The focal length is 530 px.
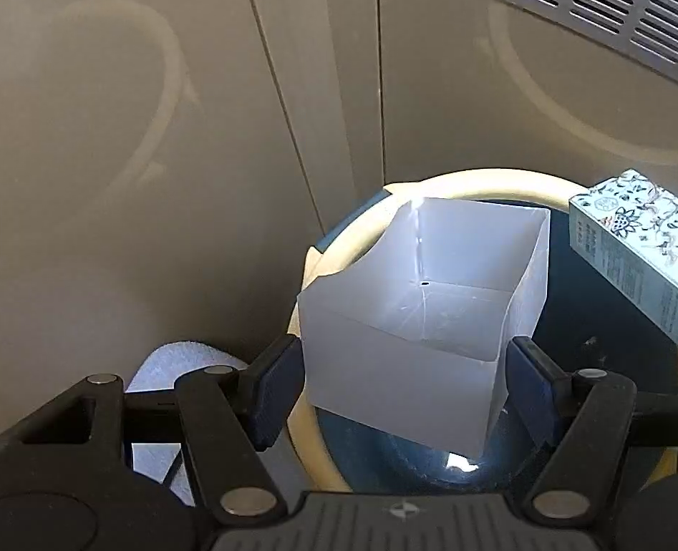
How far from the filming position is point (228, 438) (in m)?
0.079

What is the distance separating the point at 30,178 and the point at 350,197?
1.422 feet

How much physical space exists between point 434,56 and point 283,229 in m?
0.213

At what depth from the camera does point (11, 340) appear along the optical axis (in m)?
0.237

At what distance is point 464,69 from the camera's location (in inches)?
13.39

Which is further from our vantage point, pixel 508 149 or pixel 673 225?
pixel 508 149

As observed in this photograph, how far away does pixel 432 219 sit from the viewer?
211 mm

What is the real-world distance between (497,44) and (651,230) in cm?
16.7

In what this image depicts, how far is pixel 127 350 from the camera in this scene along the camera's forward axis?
1.144 ft

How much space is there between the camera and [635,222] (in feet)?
0.668

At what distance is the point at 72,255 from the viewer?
255 mm

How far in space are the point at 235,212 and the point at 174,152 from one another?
10.4 centimetres

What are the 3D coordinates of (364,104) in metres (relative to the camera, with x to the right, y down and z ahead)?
(0.020, -0.146, 0.444)

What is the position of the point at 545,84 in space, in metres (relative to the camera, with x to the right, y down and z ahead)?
(0.131, -0.123, 0.312)

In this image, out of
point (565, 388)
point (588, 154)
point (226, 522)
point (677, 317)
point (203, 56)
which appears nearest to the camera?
point (226, 522)

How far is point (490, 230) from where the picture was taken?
201 mm

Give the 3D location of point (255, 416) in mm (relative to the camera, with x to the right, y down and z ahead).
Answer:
(-16, 27, 100)

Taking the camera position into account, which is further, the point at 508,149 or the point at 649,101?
the point at 508,149

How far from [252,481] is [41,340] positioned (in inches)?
9.68

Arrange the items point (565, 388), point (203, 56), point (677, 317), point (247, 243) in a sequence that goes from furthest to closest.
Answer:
point (247, 243), point (203, 56), point (677, 317), point (565, 388)

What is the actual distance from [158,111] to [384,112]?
22.9cm

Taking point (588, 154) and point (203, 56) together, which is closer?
point (203, 56)

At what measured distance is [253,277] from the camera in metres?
0.475
